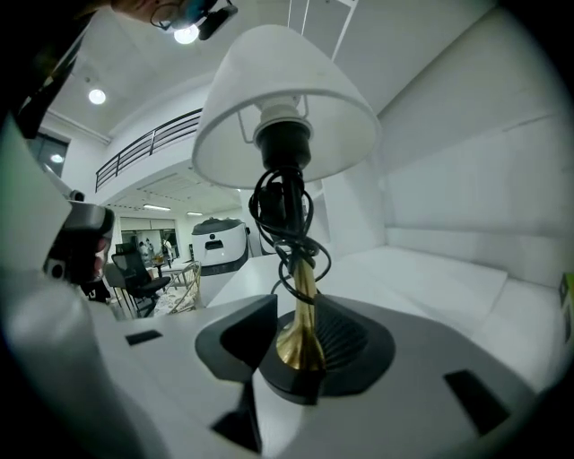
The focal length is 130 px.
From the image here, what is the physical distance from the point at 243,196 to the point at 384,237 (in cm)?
198.0

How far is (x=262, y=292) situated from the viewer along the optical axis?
306 millimetres

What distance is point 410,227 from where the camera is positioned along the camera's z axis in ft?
1.17

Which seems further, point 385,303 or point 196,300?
point 196,300

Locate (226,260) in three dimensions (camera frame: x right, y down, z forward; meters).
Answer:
(-0.568, 0.300, 1.147)

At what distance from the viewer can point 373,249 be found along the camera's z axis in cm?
43.8

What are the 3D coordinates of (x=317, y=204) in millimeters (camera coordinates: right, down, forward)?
(151, -119, 694)

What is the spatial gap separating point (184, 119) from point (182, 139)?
1.764 ft

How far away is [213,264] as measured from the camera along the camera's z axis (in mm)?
1107

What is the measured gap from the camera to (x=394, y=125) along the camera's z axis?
31.3cm

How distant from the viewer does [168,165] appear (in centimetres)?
195.1

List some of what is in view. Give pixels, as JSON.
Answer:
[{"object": "white shade", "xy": [287, 90]}, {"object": "black cord", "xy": [279, 211]}]

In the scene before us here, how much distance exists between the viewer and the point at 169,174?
2226 millimetres

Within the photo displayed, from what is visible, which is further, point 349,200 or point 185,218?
point 185,218

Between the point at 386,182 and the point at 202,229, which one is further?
the point at 202,229

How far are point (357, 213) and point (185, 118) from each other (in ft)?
12.46

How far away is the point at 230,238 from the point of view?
47.06 inches

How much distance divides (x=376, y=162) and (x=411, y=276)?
1.388ft
